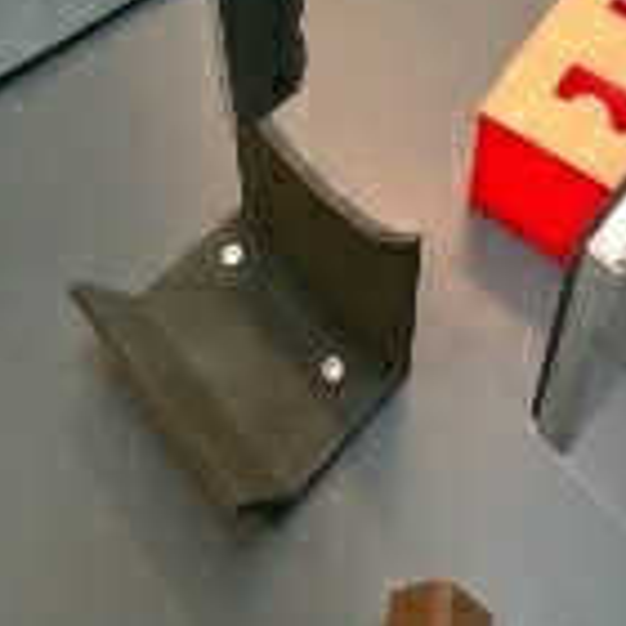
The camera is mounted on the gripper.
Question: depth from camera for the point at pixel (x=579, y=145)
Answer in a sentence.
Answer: In this image, the depth of the point at pixel (x=579, y=145) is roughly 33.9 centimetres.

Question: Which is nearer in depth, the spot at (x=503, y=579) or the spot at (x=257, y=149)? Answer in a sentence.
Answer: Between the spot at (x=503, y=579) and the spot at (x=257, y=149), the one that comes first in depth is the spot at (x=503, y=579).

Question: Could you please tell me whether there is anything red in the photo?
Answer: Yes, there is.

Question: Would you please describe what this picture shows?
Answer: A dark, angled holder with two light-coloured screws sits on a grey surface, with a red and tan block to the right and part of a brown object at the bottom.

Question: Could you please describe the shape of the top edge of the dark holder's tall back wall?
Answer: It curves inward in a concave arc.

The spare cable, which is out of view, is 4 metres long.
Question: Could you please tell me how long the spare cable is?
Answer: The spare cable is 4 metres long.

